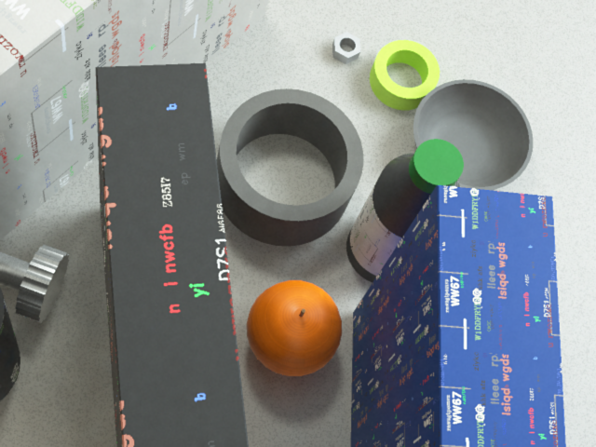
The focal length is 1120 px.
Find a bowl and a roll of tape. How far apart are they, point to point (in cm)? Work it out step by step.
Bowl: at (478, 130), depth ≈ 83.2 cm
Roll of tape: at (304, 125), depth ≈ 79.3 cm
Gap across the image ≈ 13.0 cm
Depth gap = 83.2 - 79.3 = 3.9 cm
Distance = √(gap across the image² + depth gap²) = √(13.0² + 3.9²) = 13.6 cm
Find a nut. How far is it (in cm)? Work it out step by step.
Position in the image: (349, 42)
Edge pixels: (346, 32), (346, 63)
Apparent size = 63 - 32 = 31 px
Physical size ≈ 2.4 cm
Distance = focal length × physical size / apparent size = 1120 × 2.4 / 31 = 86.7 cm
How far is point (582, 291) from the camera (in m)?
0.80
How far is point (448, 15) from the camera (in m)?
0.87
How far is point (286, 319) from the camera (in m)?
0.70
